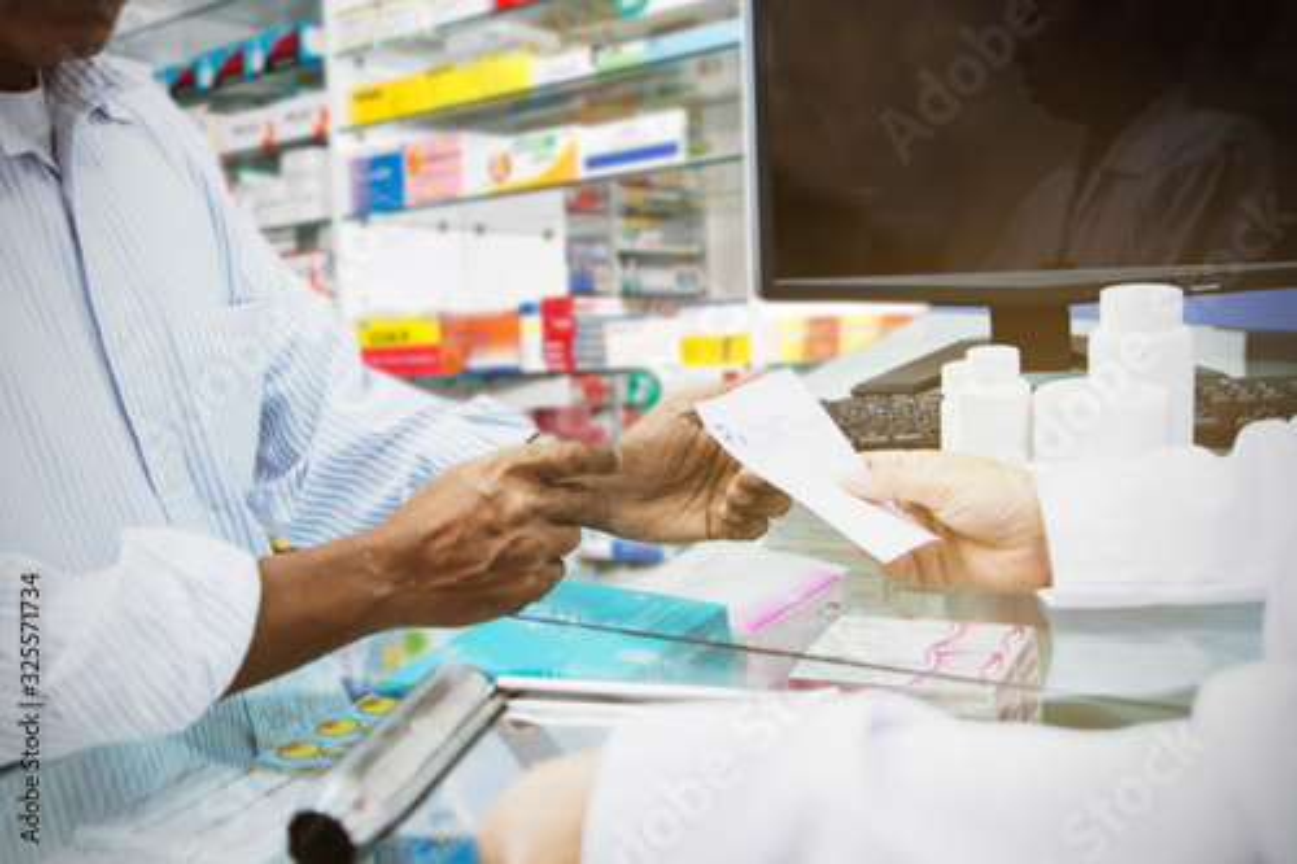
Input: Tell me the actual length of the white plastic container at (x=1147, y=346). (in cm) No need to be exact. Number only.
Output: 10
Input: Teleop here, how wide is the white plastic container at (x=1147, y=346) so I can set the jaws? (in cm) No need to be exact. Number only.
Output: 6
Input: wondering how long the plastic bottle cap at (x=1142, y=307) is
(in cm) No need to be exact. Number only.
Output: 5
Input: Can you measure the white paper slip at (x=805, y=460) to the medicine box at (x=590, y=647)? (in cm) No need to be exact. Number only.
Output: 17
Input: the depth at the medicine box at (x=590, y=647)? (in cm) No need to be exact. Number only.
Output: 66
